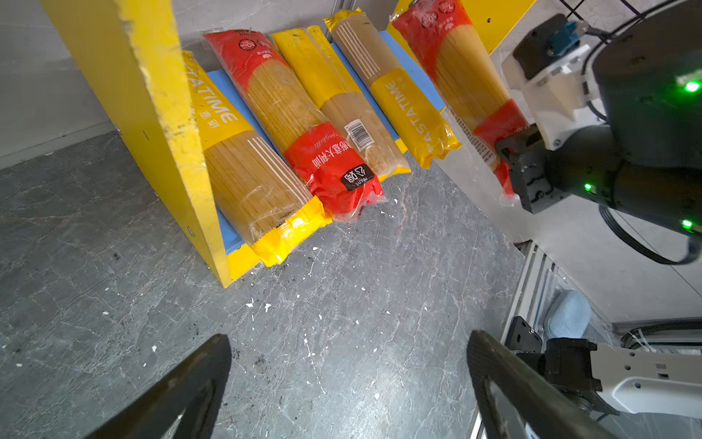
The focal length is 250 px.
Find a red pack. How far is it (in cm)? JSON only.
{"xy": [304, 125], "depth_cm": 28.1}
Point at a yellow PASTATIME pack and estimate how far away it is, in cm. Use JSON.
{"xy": [243, 171], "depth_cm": 23.9}
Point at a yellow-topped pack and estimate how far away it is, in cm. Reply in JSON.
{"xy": [342, 95], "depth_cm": 33.8}
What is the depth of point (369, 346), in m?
0.388
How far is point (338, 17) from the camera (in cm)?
43.1
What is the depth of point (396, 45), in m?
0.512
